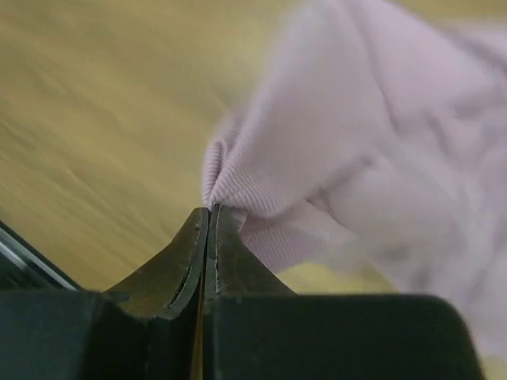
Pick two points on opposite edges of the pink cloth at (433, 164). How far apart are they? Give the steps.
Actual span ≈ 19.7 cm
Endpoints: (387, 278), (489, 28)
Apparent span = √((489 − 387)² + (278 − 28)²) = 270 px
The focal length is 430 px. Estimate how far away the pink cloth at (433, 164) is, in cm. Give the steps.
Depth = focal length × actual span / apparent span = 430 × 19.7 / 270 = 31.4 cm
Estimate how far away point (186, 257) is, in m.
0.097
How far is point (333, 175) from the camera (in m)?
0.341
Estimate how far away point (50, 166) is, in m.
0.473
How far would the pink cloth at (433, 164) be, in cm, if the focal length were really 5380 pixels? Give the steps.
Depth = focal length × actual span / apparent span = 5380 × 19.7 / 270 = 392.5 cm
